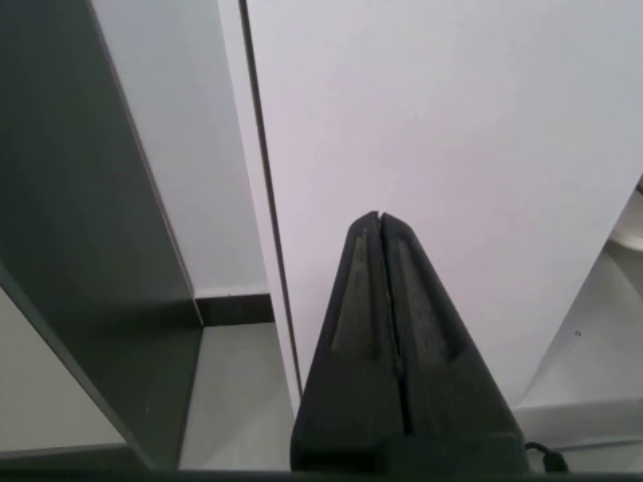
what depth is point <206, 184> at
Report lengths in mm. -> 605 mm
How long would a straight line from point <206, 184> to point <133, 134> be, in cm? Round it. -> 11 cm
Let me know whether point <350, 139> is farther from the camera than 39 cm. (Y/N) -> N
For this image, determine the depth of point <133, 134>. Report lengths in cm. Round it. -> 55 cm
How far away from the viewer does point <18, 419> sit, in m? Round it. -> 0.45 m
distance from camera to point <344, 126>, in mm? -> 254 mm
